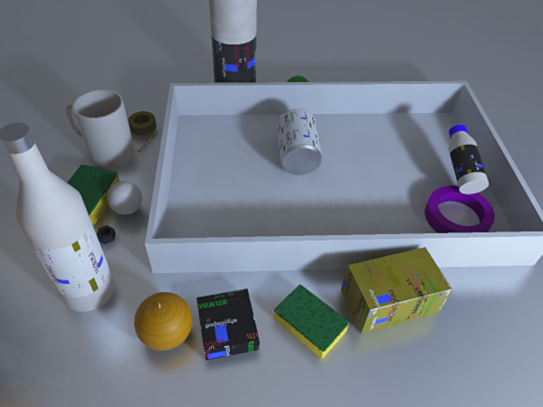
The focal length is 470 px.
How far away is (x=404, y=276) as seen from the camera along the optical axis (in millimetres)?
655

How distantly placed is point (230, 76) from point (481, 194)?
0.521 meters

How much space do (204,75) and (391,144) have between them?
1.493ft

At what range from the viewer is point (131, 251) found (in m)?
0.746

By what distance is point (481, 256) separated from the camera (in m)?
0.732

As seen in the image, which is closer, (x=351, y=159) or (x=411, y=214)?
(x=411, y=214)

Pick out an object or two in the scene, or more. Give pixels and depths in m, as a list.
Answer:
- ball (124, 197): 0.758 m
- can (299, 142): 0.822 m
- sponge (310, 320): 0.647 m
- bottle (466, 161): 0.801 m

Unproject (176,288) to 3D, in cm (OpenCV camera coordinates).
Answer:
(-14.4, 12.7, 70.5)

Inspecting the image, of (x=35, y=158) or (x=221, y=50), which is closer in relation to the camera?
(x=35, y=158)

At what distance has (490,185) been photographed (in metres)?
0.866

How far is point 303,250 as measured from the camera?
0.698 meters

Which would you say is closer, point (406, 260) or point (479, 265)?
point (406, 260)

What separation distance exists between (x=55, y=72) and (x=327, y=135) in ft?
2.116

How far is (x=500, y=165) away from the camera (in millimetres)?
832

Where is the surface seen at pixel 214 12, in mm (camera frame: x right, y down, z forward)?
(-105, -348, 853)

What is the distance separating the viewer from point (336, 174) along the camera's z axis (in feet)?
2.879

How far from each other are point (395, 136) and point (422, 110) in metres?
0.106

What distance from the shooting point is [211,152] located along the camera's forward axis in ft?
2.973
